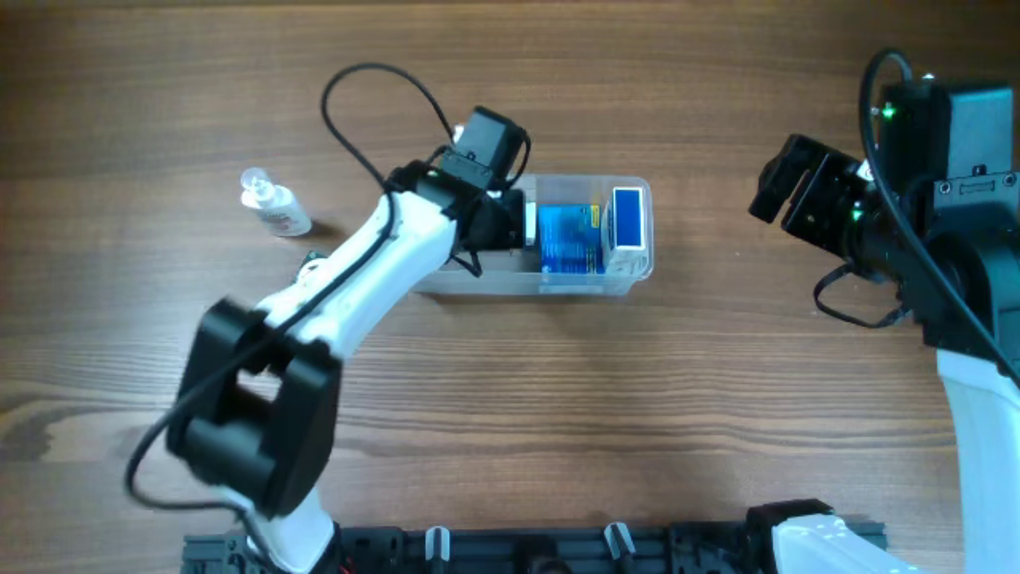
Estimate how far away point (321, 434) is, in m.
0.470
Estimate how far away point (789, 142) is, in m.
0.532
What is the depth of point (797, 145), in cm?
53.1
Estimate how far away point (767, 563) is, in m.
0.698
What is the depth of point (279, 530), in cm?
56.6
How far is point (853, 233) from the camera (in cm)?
48.3
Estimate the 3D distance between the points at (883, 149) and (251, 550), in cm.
61.4
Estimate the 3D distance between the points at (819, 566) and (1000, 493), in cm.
25.7
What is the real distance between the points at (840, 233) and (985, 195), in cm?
11.2
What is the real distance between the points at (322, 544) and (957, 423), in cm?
52.8
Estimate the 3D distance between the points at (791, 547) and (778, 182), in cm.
33.3
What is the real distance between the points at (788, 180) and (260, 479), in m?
0.423
